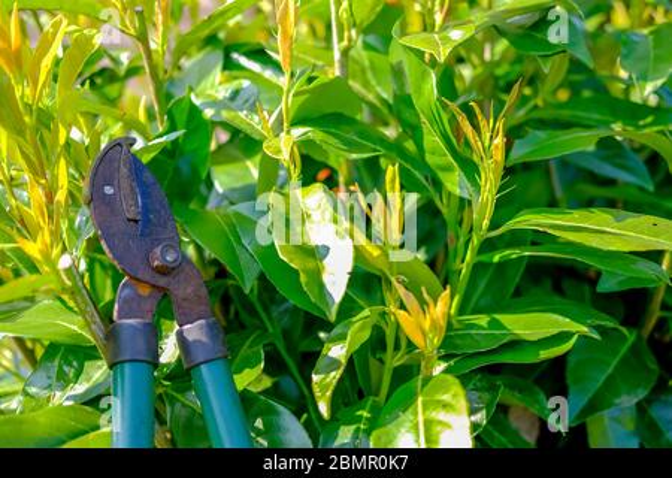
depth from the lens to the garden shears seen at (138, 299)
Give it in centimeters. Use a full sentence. From where the picture was taken, the garden shears seen at (138, 299) is about 112.4 cm away.
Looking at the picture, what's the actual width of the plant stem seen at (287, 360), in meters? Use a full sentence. The span of the plant stem seen at (287, 360) from edge to edge is 0.005 m.
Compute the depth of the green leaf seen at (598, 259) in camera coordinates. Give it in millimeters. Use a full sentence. From where the picture was taken, the green leaf seen at (598, 259) is about 1225 mm away.
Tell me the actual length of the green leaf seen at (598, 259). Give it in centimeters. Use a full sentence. The physical length of the green leaf seen at (598, 259) comes to roughly 14.2 cm.
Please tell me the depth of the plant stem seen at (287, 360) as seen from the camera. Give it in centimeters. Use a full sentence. The plant stem seen at (287, 360) sits 132.5 cm from the camera.
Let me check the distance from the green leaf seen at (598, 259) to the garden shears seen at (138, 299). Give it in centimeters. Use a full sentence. In the real scene, the green leaf seen at (598, 259) and the garden shears seen at (138, 299) are separated by 34.5 cm, point to point.
